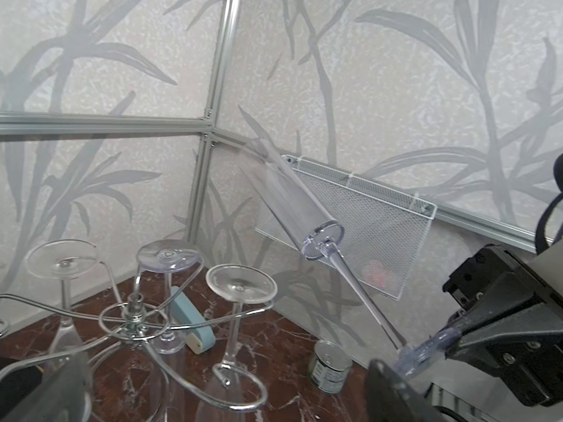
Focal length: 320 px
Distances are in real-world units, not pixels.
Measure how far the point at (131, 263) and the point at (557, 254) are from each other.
About 84.9 centimetres.
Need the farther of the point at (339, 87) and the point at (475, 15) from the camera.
The point at (339, 87).
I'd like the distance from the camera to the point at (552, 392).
About 27.1 centimetres.
